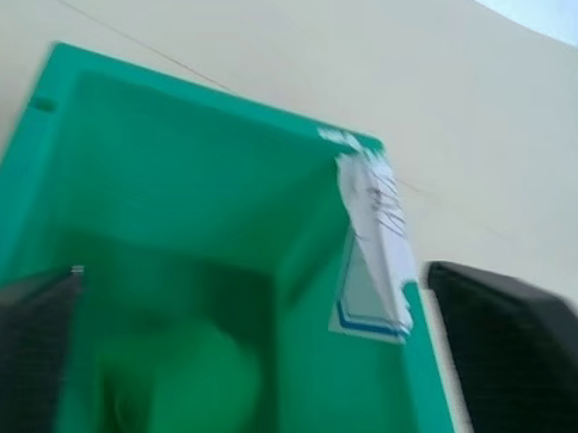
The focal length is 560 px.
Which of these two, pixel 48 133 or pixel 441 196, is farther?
pixel 441 196

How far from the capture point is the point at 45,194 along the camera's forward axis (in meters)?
0.167

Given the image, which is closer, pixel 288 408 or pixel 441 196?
pixel 288 408

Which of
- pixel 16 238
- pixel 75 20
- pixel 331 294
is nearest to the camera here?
pixel 16 238

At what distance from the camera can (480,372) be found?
8.6 cm

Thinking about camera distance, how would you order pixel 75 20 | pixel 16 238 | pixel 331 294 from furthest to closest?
pixel 75 20
pixel 331 294
pixel 16 238

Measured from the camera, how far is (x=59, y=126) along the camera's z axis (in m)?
0.167

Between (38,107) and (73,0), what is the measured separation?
22.5 cm

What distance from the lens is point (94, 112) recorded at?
0.186m

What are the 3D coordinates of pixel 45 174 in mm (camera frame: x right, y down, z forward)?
(-73, -13, 159)

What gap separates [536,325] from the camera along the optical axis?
0.074 metres

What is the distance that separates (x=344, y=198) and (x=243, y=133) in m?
0.042

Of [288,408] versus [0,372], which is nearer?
[0,372]

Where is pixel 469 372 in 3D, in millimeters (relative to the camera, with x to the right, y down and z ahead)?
(29, 25, 90)

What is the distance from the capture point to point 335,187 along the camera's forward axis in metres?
0.210

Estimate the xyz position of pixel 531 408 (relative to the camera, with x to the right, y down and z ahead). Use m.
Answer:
(0.031, 0.025, 0.073)

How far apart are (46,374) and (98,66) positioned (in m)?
0.130

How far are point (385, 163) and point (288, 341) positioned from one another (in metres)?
0.079

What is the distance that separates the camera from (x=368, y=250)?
179 millimetres

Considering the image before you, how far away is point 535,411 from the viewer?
2.85 inches

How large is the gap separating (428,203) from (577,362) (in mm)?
321

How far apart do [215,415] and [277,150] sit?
3.72 inches

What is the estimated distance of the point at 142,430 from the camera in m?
0.159
